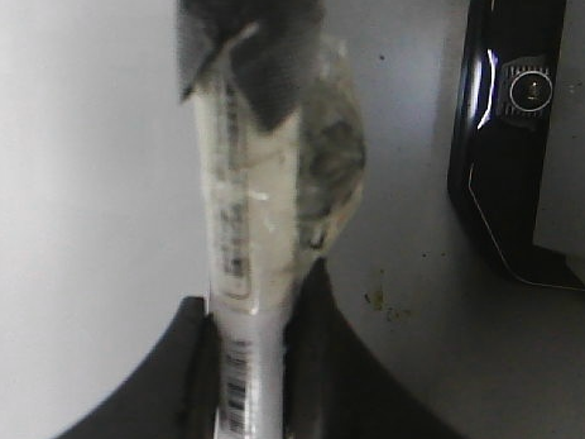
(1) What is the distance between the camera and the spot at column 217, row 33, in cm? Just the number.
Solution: 8.3
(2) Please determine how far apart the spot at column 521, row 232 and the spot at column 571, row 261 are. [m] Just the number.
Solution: 0.073
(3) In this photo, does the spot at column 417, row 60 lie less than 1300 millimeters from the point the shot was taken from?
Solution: Yes
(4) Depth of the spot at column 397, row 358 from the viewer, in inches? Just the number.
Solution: 42.0
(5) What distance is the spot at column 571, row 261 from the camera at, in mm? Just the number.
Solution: 836
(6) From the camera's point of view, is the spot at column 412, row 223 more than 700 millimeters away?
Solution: Yes
